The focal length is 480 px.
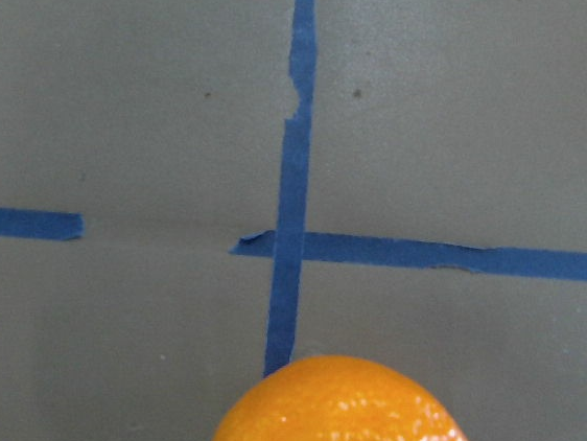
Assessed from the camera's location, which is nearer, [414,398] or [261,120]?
[414,398]

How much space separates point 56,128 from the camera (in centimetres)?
18.0

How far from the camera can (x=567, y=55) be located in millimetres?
193

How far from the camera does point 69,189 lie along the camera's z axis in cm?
17.8

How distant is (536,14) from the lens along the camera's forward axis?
0.640 feet

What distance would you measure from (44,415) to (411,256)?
14.2cm

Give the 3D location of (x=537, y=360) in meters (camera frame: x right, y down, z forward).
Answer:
(0.089, 0.051, 0.178)

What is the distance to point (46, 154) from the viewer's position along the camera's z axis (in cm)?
17.9

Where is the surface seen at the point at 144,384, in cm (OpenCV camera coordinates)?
(-5.3, 5.8, 17.1)

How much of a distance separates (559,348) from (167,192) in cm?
15.5

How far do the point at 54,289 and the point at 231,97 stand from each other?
0.10 m

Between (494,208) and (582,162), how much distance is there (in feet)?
0.13

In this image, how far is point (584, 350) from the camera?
0.18 m

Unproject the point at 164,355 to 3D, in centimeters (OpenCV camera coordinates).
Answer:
(-4.6, 4.8, 17.2)

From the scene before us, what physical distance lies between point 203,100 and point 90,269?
0.247 ft

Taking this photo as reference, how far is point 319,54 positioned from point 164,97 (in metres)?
0.06

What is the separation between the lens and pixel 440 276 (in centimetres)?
18.0

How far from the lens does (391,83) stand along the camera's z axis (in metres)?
0.19

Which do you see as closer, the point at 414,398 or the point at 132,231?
the point at 414,398

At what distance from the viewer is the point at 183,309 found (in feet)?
0.57
